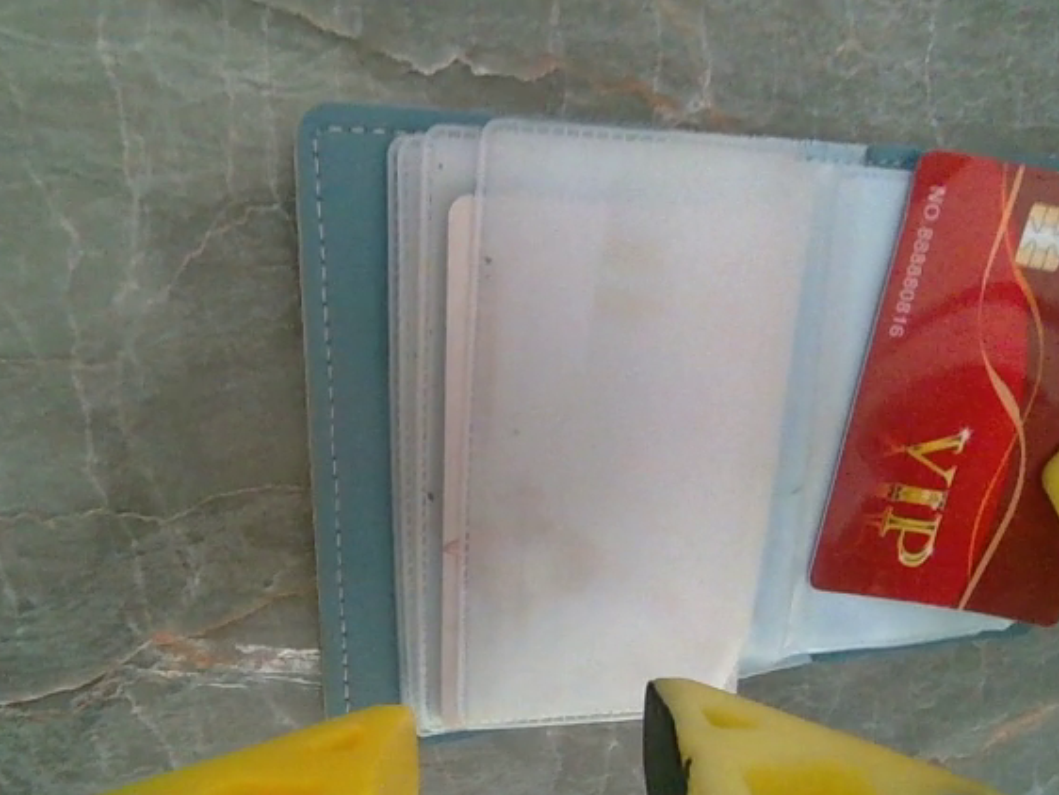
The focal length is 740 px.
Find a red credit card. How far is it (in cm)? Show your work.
Position in the image: (1001, 353)
Opposite edges: (942, 604), (1056, 173)
Size in the image = sqrt((1056 - 942)**2 + (604 - 173)**2) = 446 px
Physical size ~ 8.4 cm
Distance from the camera = focal length * physical size / size in the image = 740 * 8.4 / 446 = 13.9 cm
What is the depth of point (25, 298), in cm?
10.2
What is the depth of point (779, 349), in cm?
12.8
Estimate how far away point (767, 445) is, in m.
0.13
